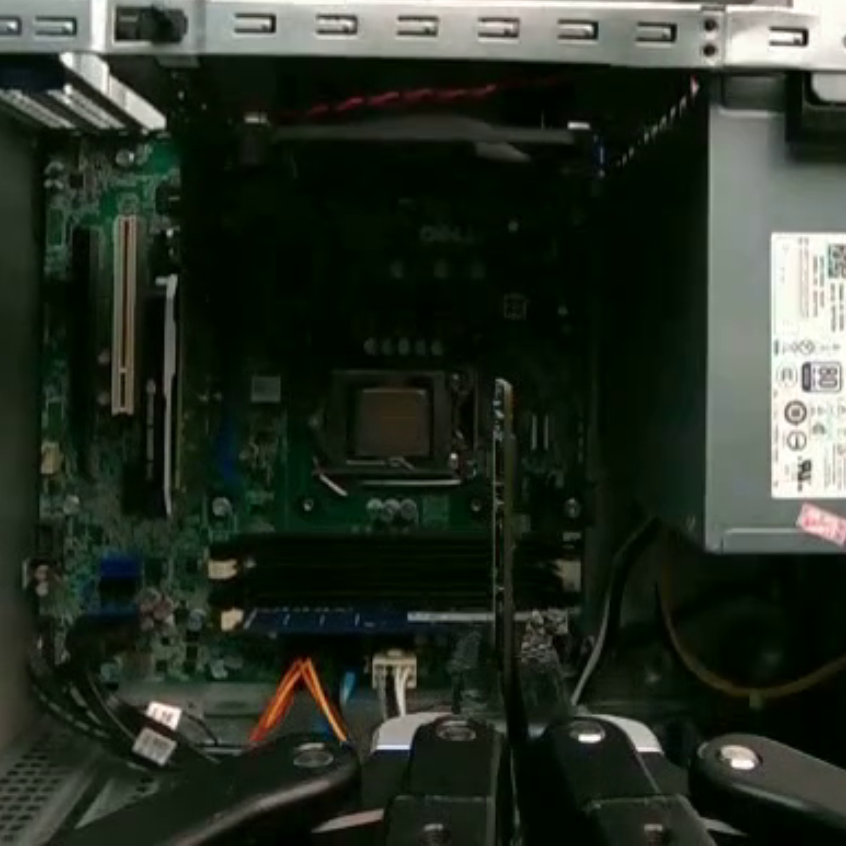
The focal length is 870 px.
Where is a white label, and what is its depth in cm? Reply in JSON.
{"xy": [842, 325], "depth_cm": 25.3}
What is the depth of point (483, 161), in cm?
32.1
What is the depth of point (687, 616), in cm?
40.1
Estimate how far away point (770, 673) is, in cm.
40.1
